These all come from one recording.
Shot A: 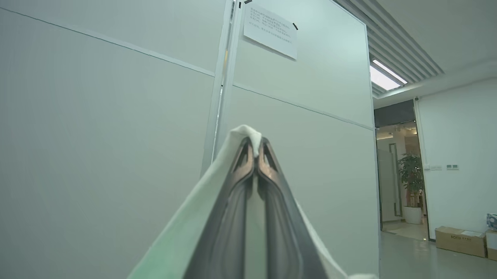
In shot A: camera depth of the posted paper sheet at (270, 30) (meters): 0.807
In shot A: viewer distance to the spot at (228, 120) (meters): 0.671
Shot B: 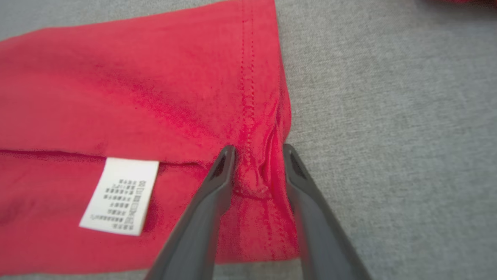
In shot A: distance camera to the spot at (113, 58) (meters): 0.523
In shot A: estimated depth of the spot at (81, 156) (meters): 0.461
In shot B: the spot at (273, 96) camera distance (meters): 0.104
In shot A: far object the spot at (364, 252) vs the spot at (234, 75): spot at (364, 252)
